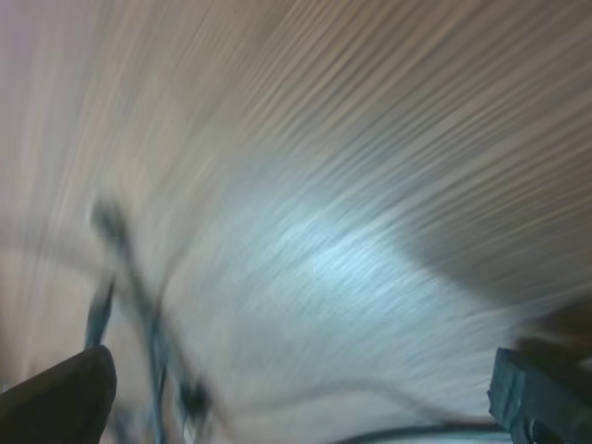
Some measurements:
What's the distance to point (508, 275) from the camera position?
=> 9 cm
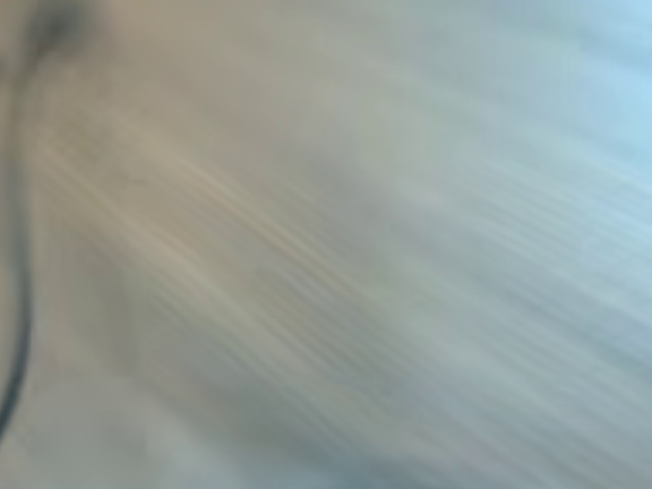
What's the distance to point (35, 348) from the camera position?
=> 35 cm
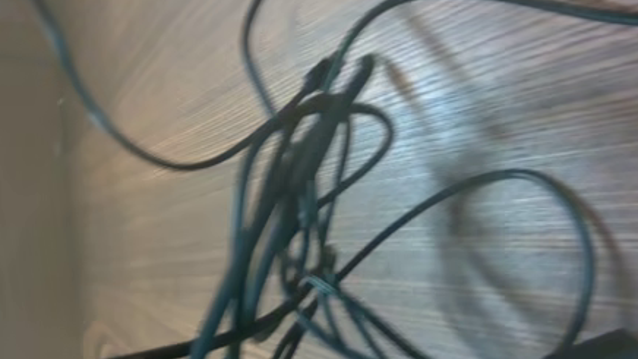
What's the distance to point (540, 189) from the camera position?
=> 18 cm
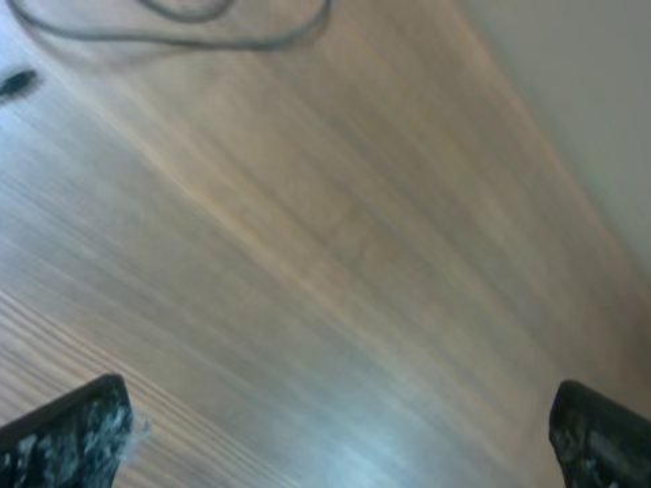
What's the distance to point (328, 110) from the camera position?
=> 41 cm
